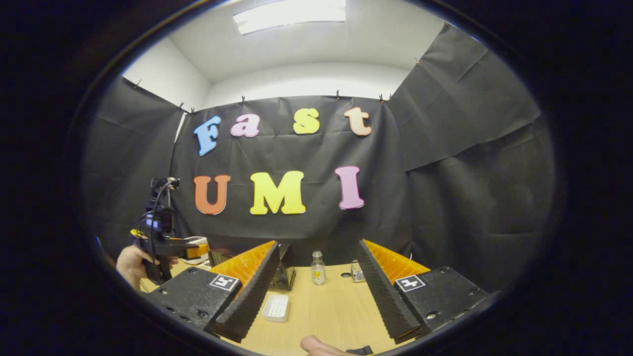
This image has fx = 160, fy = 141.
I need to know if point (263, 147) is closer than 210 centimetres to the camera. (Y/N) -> Y.
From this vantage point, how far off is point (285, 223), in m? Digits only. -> 0.93
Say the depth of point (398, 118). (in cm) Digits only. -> 101
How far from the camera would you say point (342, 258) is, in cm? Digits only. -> 91
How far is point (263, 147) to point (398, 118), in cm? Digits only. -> 102
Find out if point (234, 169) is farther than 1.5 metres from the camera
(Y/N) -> N.
